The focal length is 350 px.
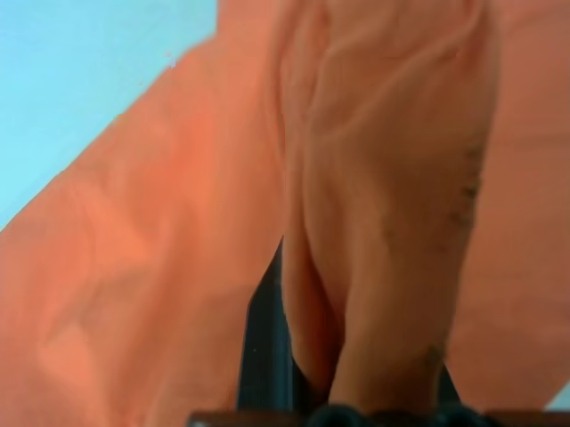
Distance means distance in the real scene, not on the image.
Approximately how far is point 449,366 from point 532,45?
9.6 centimetres

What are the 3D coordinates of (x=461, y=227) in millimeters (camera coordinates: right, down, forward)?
(38, 3, 77)

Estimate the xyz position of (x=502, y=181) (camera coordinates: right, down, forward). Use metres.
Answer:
(0.061, -0.009, 0.099)

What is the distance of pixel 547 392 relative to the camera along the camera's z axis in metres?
0.09

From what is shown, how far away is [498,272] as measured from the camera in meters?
0.09

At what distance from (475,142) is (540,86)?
3.8cm

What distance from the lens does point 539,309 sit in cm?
9.0

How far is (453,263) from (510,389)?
0.04m

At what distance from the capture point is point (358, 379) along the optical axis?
6.3 centimetres

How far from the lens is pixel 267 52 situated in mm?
105

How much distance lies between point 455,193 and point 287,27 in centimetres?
6.8

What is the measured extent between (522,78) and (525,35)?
0.048 ft

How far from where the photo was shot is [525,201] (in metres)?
0.10

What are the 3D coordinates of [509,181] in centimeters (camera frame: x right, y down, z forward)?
(6.3, -0.9, 9.9)

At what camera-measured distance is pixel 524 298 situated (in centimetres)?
9.1

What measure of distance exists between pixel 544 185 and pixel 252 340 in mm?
91

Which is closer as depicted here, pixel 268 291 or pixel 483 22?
pixel 268 291

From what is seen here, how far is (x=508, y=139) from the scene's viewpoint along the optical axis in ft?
0.33

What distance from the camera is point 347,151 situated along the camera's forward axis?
0.09 metres

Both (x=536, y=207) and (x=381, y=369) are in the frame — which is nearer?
(x=381, y=369)
